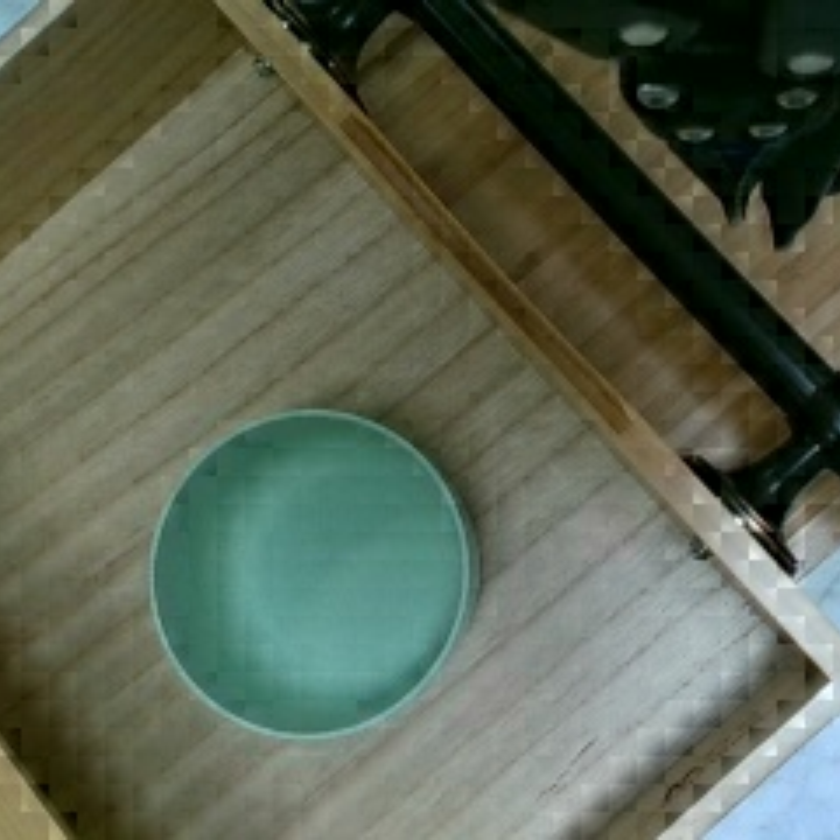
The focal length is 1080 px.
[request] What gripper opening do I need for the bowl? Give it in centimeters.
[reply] approx. 11.5 centimeters
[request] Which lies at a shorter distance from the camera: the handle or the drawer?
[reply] the handle
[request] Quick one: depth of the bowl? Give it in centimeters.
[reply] approx. 41.7 centimeters
